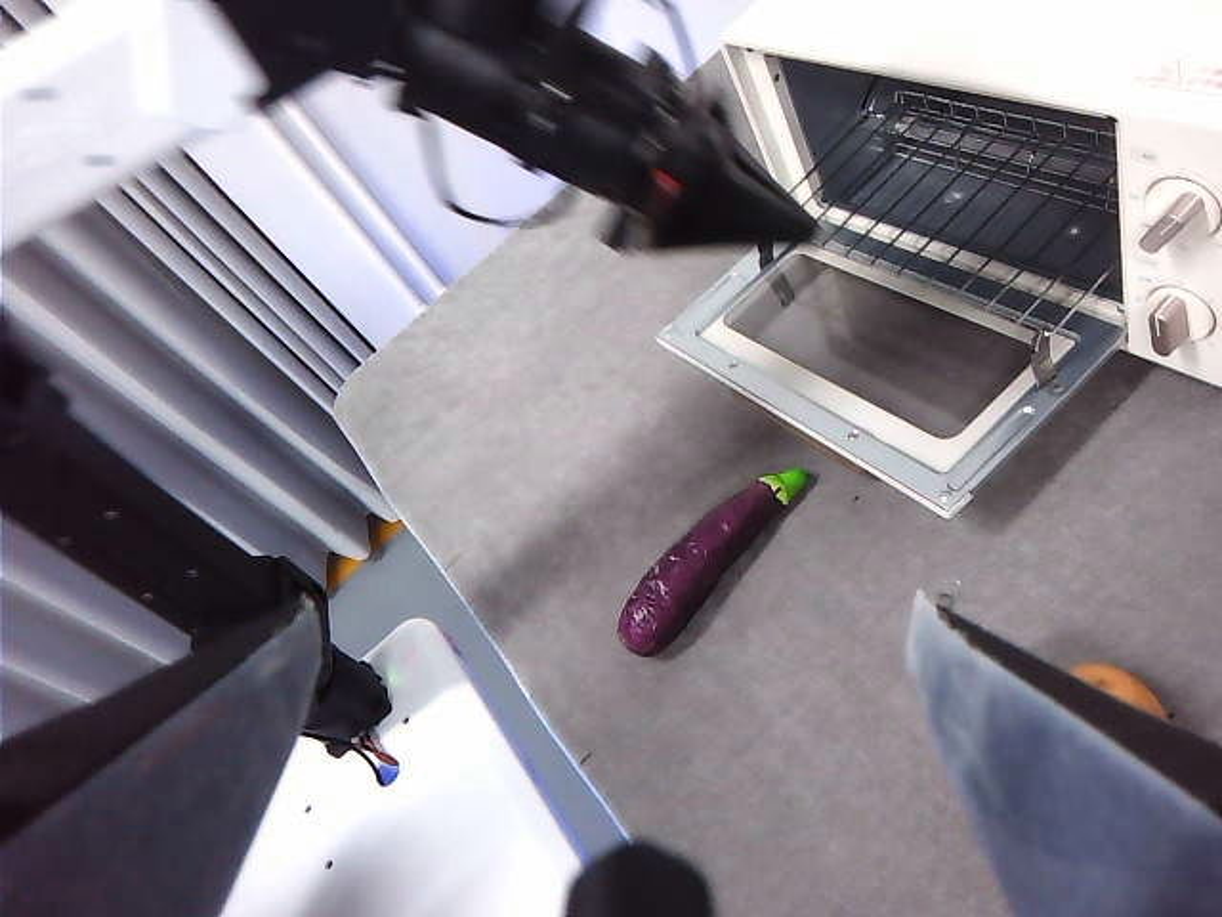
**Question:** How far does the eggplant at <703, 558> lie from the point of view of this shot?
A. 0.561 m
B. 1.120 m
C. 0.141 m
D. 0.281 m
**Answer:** A. 0.561 m

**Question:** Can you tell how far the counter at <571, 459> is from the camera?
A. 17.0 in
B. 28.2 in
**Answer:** B. 28.2 in

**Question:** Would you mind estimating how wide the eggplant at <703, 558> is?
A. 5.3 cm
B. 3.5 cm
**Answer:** B. 3.5 cm

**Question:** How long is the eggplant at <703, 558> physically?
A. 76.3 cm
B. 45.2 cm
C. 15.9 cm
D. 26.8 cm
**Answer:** C. 15.9 cm

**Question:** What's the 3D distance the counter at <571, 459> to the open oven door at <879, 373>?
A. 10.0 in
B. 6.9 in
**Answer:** A. 10.0 in

